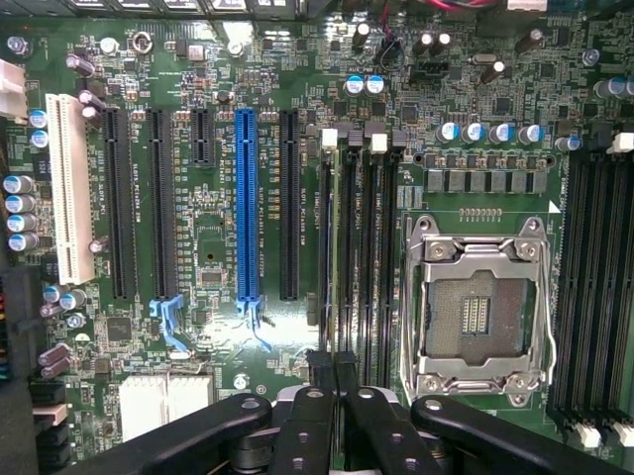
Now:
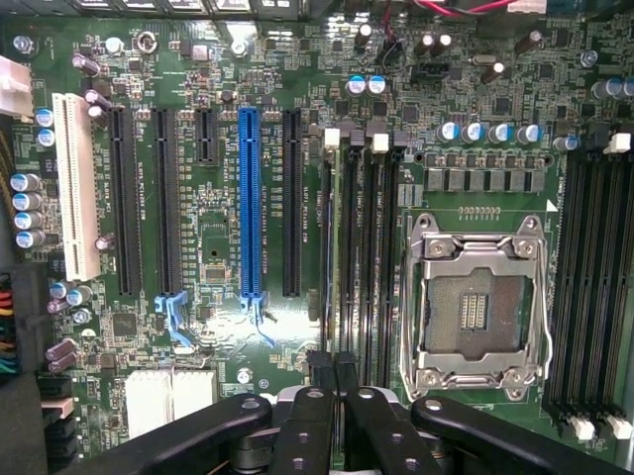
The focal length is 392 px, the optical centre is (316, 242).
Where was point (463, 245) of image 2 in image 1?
[463, 248]
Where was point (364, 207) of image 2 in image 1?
[362, 209]
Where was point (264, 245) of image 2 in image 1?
[260, 248]
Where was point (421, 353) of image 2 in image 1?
[422, 358]
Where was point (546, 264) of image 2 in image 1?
[549, 267]
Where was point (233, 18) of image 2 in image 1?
[229, 18]
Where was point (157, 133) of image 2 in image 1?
[152, 134]
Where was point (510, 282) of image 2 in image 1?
[512, 285]
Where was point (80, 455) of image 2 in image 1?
[73, 463]
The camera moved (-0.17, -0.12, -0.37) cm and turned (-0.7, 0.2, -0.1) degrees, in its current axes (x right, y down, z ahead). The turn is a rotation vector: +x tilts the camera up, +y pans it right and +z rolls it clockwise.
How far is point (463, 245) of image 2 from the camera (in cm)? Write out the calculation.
Same point in image 1: (463, 248)
Lens distortion: small
With the camera's turn undone = (463, 248) rotated by (0.7, -0.2, 0.1) degrees = (461, 243)
Disparity in x = 461 − 463 = -2 px, too small to triangulate
Depth by eye ≈ 19.8 cm
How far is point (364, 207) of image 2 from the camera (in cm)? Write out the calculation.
Same point in image 1: (362, 209)
Lens distortion: small
With the camera's turn undone = (362, 209) rotated by (0.7, -0.2, 0.1) degrees = (361, 204)
Disparity in x = 361 − 364 = -3 px, too small to triangulate
Depth by eye ≈ 19.7 cm
